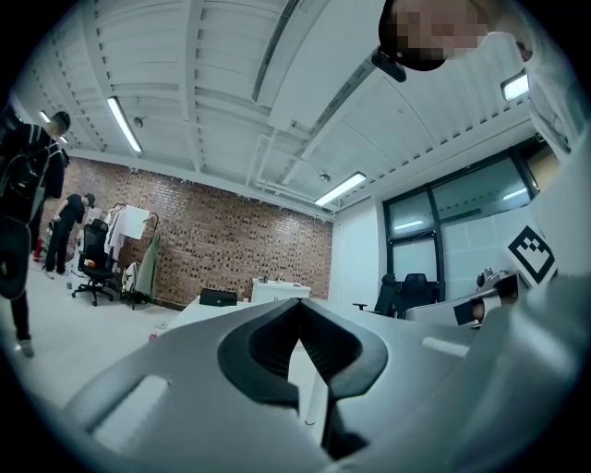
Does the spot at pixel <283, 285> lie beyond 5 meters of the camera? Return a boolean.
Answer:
false
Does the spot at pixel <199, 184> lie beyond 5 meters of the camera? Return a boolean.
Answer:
false
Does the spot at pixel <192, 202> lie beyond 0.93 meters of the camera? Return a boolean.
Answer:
true
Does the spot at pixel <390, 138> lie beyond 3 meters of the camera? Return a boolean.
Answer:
false
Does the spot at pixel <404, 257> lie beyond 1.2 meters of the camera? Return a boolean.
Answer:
true
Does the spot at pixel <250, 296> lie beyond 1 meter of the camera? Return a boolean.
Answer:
true
